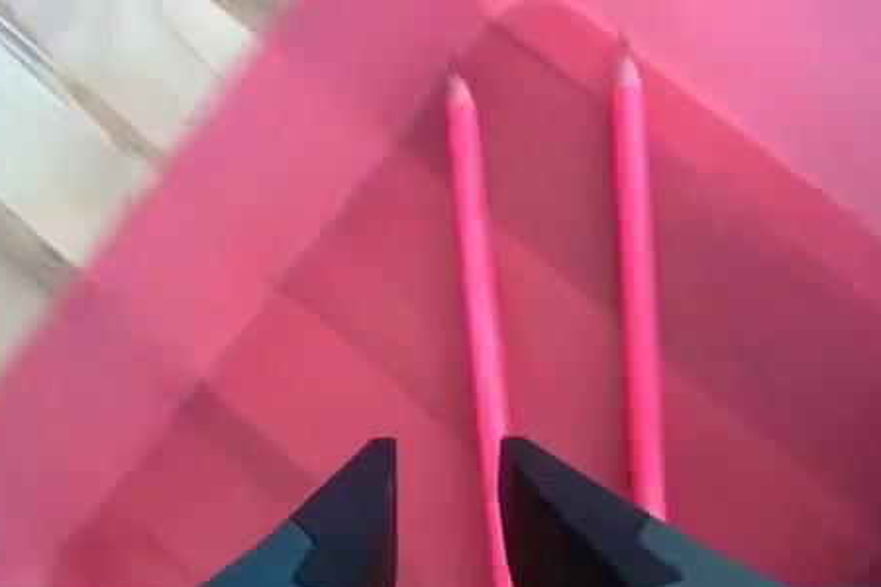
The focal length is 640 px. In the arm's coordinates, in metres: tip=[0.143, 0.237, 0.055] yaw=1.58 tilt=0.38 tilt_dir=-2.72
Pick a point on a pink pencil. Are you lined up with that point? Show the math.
Pink pencil: pixel (479, 336)
Where the gripper would land: (474, 419)
Error right in the image: about 0.001 m
Error up in the image: about 0.023 m
Image right, in the arm's axes = (cos(yaw), sin(yaw)) = (cos(1.58), sin(1.58)) = (-0.009, 1.000)
Image up, in the arm's axes = (-sin(yaw), cos(yaw)) = (-1.000, -0.009)
Move = error right * image right + error up * image up = 0.001 * (-0.009, 1.000) + 0.023 * (-1.000, -0.009) = (-0.023, 0.001) m
Target = tip + move = (0.143, 0.237) + (-0.023, 0.001) = (0.120, 0.238) m
Length of the move = sqrt((-0.023)^2 + 0.001^2) = 0.023 m
Lined up (within 0.02 m)? 0.023 >= 0.02, so no
